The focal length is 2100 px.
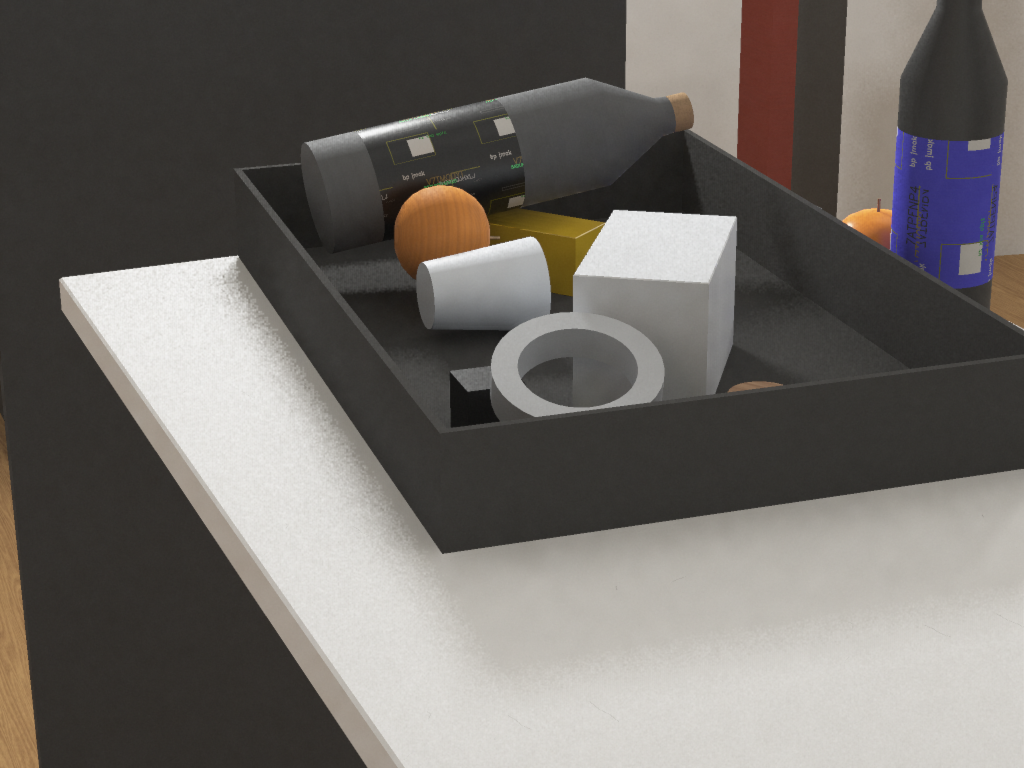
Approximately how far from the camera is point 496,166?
5.299 feet

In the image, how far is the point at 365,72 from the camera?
6.746 feet

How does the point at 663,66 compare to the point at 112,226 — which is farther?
the point at 663,66

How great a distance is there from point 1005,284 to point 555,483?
10.252 ft

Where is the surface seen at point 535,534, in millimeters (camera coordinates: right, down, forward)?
(14, 88, 1225)

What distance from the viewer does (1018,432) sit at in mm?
1308

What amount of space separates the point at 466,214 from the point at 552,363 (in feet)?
0.460

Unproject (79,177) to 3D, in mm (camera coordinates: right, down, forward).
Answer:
(-408, -195, 1980)

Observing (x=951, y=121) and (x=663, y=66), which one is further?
(x=663, y=66)

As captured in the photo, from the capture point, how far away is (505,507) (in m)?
1.212

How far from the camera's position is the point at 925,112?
1.489 metres

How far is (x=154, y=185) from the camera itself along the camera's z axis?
2.011 meters

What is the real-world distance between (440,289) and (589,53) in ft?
2.318

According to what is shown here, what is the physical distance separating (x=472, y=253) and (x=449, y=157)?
0.114 meters

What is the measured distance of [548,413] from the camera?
128.9 cm

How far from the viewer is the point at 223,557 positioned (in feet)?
7.125

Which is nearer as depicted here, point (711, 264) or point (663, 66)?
point (711, 264)

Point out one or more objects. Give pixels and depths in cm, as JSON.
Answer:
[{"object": "bottle", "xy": [484, 155], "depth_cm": 161.2}, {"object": "cup", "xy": [485, 287], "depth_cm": 150.9}]
